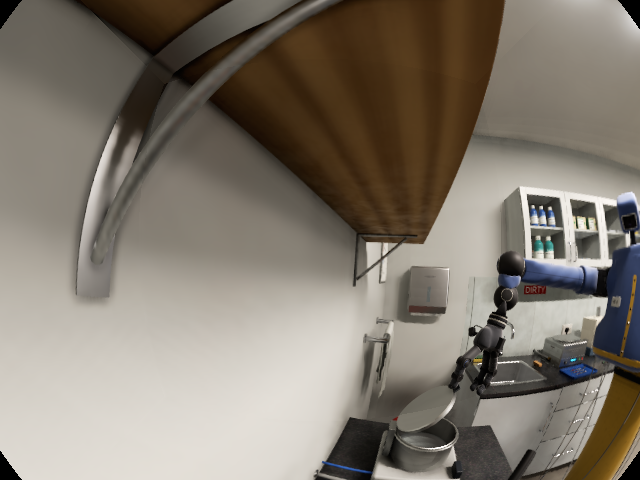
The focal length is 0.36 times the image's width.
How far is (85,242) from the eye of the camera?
7.1 centimetres

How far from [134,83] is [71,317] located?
136 millimetres

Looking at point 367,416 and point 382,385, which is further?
point 367,416

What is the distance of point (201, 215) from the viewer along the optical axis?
154 millimetres

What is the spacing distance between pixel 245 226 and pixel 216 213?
0.126ft

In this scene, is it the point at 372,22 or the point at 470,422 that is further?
the point at 470,422

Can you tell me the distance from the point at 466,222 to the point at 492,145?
2.644 ft

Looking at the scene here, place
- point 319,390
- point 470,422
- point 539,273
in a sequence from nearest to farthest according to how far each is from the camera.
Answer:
point 319,390
point 539,273
point 470,422

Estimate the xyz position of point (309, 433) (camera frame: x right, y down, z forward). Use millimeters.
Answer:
(-22, 399, 359)

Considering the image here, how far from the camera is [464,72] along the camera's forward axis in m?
0.093

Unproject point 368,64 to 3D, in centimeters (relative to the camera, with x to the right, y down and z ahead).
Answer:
(2.9, -10.4, 10.7)

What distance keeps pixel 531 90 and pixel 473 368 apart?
1988mm

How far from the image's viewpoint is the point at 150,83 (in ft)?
0.298

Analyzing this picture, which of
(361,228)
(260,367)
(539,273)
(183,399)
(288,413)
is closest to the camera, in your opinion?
(183,399)

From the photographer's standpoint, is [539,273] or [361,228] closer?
[361,228]

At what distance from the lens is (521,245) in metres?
1.150

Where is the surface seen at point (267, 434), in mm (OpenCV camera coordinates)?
(-69, 257, 224)

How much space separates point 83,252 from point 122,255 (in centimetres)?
2.6

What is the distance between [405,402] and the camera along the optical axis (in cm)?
146.3

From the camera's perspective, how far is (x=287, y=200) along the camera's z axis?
10.81 inches

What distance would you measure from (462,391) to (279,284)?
5.336ft

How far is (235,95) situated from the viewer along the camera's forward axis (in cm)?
14.0

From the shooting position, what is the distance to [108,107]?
73 millimetres
